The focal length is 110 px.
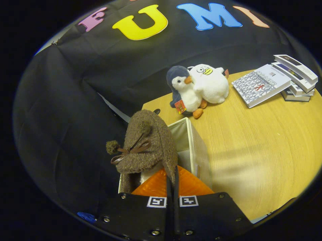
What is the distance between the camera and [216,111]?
410mm

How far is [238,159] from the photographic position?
25.3cm

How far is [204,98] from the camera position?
426 mm

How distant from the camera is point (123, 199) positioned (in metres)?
0.061

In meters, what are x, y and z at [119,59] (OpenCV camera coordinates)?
(-0.298, -0.478, 0.614)

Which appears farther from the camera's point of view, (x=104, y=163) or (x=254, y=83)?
(x=104, y=163)

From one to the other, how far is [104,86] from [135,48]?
0.422 meters

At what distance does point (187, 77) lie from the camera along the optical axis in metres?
0.352

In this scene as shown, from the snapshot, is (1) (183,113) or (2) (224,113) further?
(1) (183,113)

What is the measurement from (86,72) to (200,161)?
1.019m

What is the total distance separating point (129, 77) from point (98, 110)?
15.02 inches

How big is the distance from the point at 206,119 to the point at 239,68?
20.94 inches

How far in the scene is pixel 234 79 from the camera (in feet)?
1.467

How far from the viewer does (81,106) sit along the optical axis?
68.4 centimetres

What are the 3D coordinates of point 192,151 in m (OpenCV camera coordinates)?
(0.056, 0.063, 0.185)

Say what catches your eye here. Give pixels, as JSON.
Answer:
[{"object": "open white box", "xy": [195, 147]}, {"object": "table", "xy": [267, 144]}, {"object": "brown fuzzy shoe", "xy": [146, 147]}]

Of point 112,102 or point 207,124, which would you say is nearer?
point 207,124

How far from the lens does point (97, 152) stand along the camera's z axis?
27.17 inches
